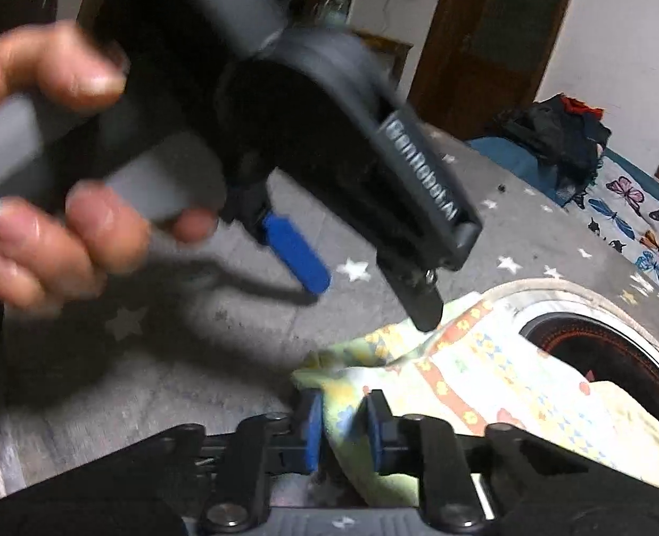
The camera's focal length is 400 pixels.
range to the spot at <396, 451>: 9 cm
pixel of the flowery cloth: <493, 388>
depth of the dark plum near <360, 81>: no dark plum in this image
